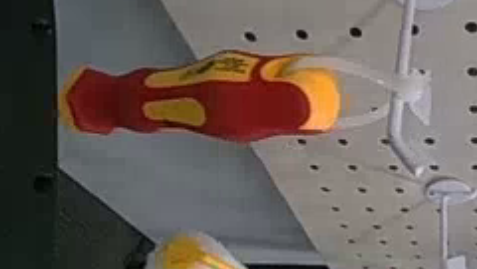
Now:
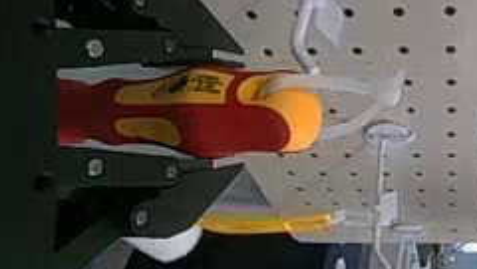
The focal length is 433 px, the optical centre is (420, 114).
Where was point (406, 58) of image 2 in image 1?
[476, 117]
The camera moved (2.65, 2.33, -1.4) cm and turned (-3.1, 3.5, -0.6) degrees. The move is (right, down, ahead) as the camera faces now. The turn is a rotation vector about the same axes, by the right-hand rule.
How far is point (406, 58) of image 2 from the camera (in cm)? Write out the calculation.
In image 1: (476, 117)
Lens distortion: small
With the camera's turn undone = (476, 117) rotated by (3.1, -3.5, 0.6) degrees = (449, 94)
Disparity in x = 449 − 406 = 43 px
Pixels from centre = 449 − 420 = 29 px
Depth = (focal length × move right − pixels from centre × move ahead) / disparity = (433 × 2.65 − 29 × (-1.4)) / 43 = (1147.45 − (-40.6)) / 43 = 1188.05 / 43 = 27.6 cm
